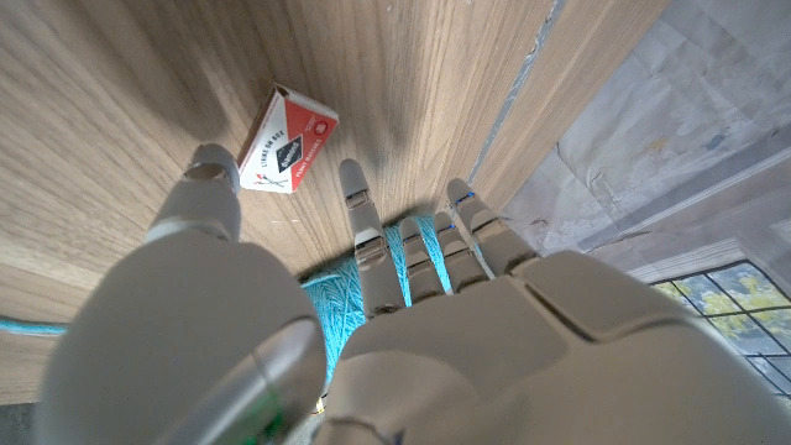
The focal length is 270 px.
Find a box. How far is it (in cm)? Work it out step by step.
Position in the image: (288, 140)
Endpoints: (261, 191), (308, 97)
Size in pixels = √((308 - 261)² + (191 - 97)²) = 105 px
True size ≈ 5.6 cm
Depth = focal length · true size / size in pixels = 270 · 5.6 / 105 = 14.4 cm
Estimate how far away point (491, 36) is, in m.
0.195
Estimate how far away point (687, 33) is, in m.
0.338
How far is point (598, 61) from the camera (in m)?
0.351
